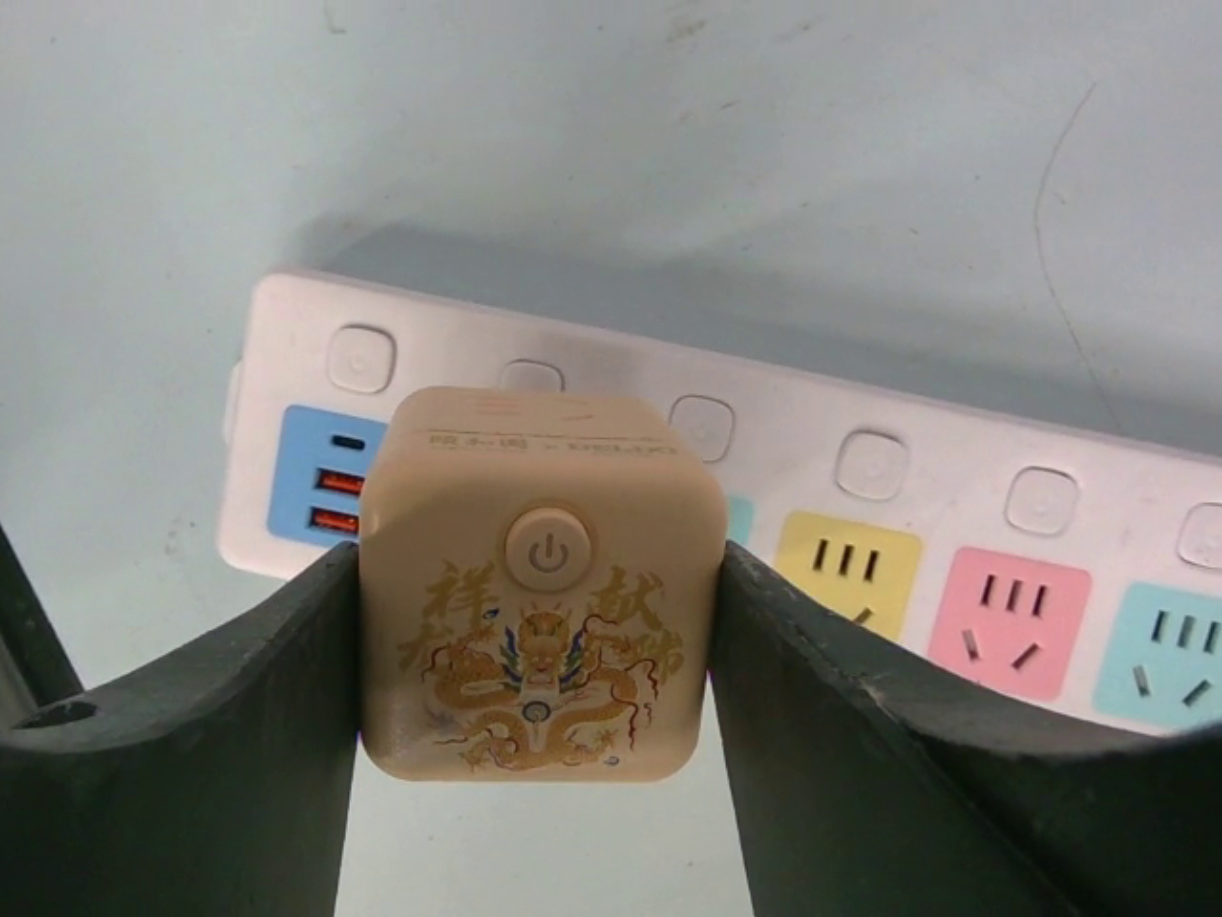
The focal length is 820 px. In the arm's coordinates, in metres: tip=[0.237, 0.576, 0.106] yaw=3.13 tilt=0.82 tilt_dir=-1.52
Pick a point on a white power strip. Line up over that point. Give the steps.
White power strip: pixel (1104, 572)
Going straight down, the gripper lands at: (538, 556)
Gap right in the picture ≈ 0.132 m
Gap up in the picture ≈ -0.011 m
Picture right, in the arm's axes = (cos(yaw), sin(yaw)) = (cos(3.13), sin(3.13)) = (-1.000, 0.012)
Picture up, in the arm's axes = (-sin(yaw), cos(yaw)) = (-0.012, -1.000)
Move = gap right × picture right + gap up × picture up = 0.132 × (-1.000, 0.012) + (-0.011) × (-0.012, -1.000) = (-0.132, 0.013) m
New position = tip + move = (0.237, 0.576) + (-0.132, 0.013) = (0.105, 0.589) m
Length of the move = √((-0.132)² + 0.013²) = 0.133 m
Lined up already (within 0.02 m)? 0.133 ≥ 0.02, so no
